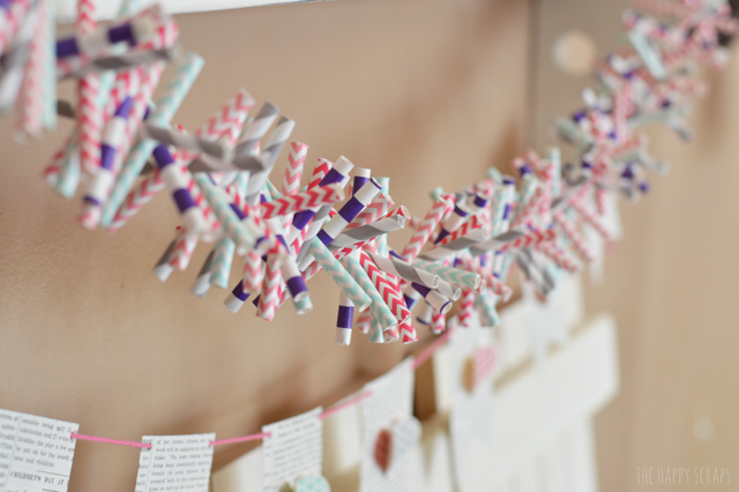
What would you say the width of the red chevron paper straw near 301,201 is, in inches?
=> roughly 0.3in
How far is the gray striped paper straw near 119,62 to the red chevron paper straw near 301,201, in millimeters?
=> Looks like 86mm.
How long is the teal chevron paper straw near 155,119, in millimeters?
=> That's around 69mm.
